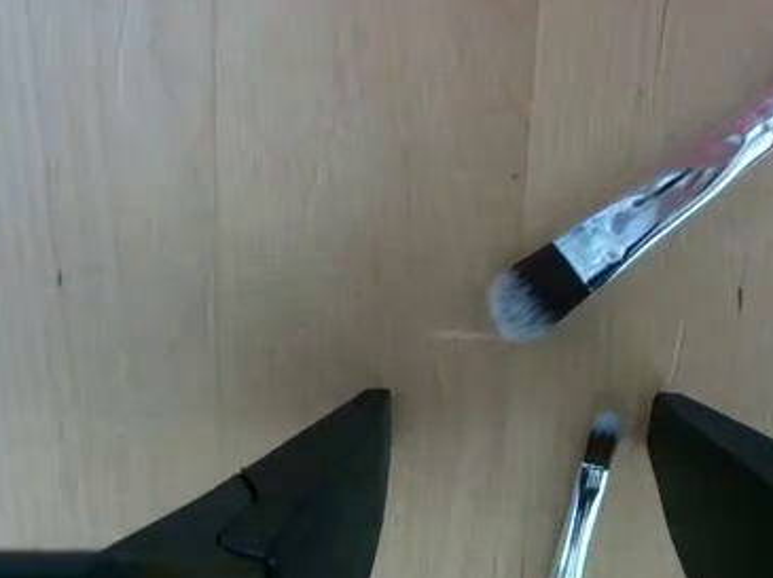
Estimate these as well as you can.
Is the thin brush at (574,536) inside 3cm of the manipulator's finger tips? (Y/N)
Y
